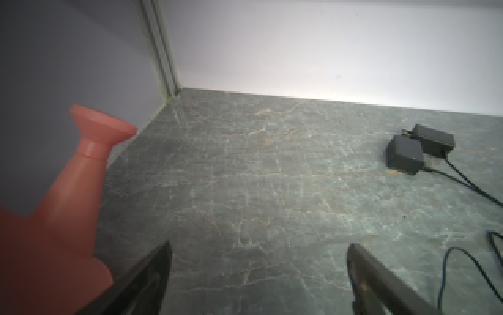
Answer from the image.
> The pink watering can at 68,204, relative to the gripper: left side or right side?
left
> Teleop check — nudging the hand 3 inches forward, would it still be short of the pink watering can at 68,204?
no
